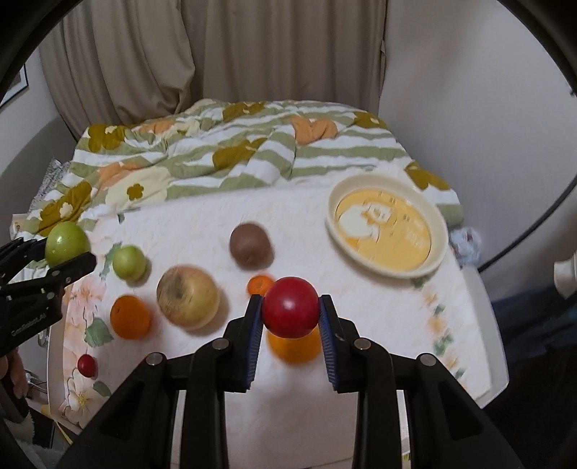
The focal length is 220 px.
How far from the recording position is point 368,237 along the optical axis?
12.18 inches

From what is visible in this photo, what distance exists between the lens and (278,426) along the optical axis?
0.176 m

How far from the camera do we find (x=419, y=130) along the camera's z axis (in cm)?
83.2

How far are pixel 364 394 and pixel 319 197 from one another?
1.100ft

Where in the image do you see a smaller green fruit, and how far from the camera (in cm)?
[129,262], 24.0 cm

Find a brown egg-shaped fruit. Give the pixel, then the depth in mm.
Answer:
(250, 245), 262 mm

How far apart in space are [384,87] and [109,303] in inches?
60.32

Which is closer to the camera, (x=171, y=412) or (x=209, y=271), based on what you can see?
(x=171, y=412)

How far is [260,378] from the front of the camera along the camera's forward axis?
0.681 ft

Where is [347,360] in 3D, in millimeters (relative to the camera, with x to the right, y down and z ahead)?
(20, 40, 69)

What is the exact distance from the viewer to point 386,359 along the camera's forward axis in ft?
0.207

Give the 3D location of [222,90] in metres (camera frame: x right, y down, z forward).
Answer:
(-0.411, -0.957, 1.072)

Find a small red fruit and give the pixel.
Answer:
[87,365]

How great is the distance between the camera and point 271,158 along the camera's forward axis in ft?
2.090

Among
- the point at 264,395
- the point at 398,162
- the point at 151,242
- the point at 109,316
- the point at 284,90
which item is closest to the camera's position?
the point at 264,395

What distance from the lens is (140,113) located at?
93.9 centimetres

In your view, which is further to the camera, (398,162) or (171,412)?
(398,162)

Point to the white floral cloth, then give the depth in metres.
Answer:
[202,224], 0.329 metres

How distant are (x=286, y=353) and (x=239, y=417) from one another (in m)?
0.096

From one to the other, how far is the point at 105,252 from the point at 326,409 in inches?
16.38

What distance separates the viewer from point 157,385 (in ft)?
0.162
